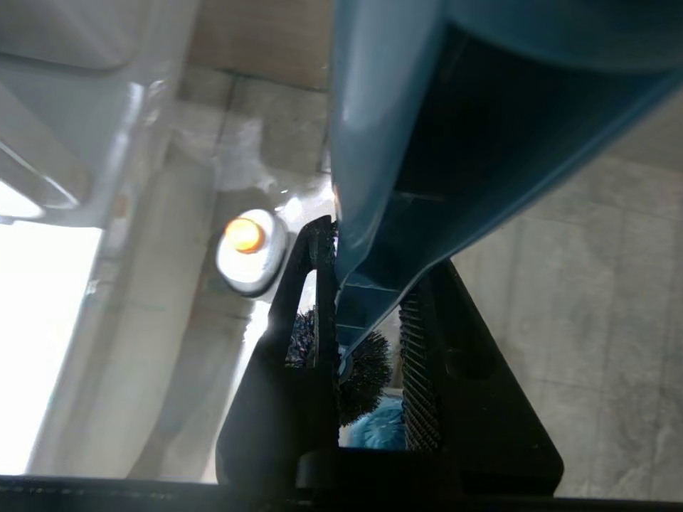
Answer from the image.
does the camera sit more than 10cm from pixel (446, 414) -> no
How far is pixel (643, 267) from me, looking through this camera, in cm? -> around 66.7cm
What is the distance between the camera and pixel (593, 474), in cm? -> around 61.3cm
